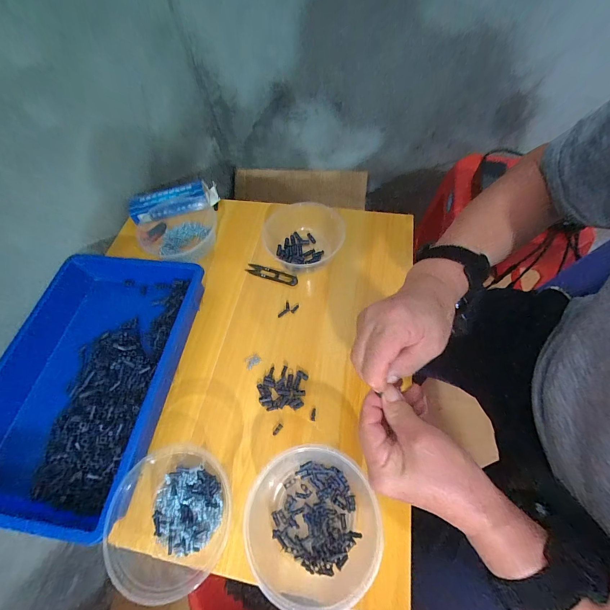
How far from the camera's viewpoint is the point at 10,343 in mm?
429

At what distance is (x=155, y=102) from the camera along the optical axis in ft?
2.27

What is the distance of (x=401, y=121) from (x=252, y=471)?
3.141 feet

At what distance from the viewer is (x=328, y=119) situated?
2.682 ft

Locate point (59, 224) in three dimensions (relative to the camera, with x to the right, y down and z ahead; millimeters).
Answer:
(-407, -134, 479)

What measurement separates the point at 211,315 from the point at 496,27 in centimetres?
86.4

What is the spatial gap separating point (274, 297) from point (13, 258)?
0.38 m

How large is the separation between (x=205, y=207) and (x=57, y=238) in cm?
25.0

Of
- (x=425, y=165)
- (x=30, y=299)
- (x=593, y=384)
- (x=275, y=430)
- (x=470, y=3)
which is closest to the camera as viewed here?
(x=593, y=384)

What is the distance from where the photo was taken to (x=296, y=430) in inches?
15.81

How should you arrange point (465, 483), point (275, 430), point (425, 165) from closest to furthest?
point (465, 483), point (275, 430), point (425, 165)

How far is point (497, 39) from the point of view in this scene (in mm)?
655

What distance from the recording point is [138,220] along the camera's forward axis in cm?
57.3

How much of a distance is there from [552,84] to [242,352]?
971 mm

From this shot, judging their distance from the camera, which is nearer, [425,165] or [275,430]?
[275,430]

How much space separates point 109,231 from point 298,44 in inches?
20.64

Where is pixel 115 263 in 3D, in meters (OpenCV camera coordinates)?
(-0.322, -0.070, 0.491)

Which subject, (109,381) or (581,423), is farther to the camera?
(109,381)

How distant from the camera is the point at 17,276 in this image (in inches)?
16.79

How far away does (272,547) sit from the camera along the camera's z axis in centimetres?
34.0

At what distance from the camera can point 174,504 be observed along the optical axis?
1.169 feet

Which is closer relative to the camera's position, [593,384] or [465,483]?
[465,483]

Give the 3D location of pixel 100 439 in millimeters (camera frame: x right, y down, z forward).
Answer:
(-274, 180, 388)
